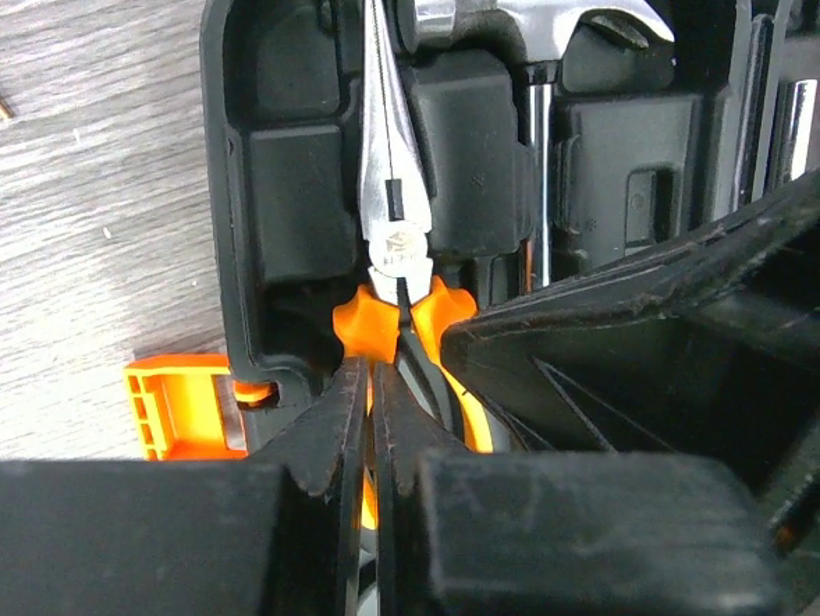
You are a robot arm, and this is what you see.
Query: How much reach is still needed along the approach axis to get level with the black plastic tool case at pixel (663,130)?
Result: around 5.5 cm
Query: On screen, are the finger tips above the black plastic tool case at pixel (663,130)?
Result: no
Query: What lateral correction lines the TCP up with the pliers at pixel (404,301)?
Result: right 1.0 cm
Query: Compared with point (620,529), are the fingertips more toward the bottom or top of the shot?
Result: top
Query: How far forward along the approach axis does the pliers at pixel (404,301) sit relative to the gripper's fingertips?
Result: around 1.3 cm
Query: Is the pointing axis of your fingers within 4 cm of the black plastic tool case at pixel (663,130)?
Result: no
